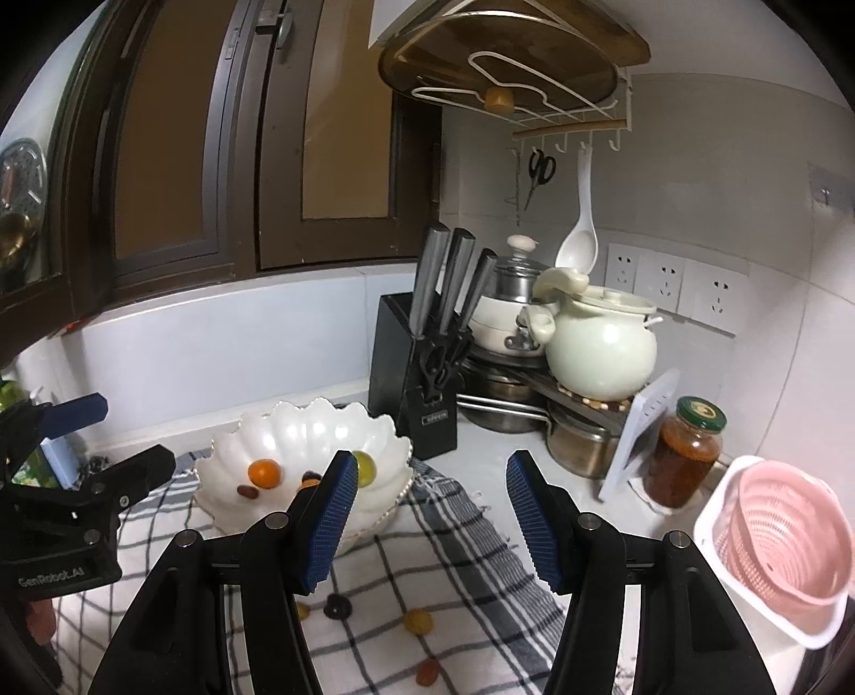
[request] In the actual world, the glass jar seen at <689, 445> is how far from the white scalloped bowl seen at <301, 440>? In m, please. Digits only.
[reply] 0.551
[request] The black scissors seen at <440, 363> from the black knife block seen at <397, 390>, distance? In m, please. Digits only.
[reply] 0.075
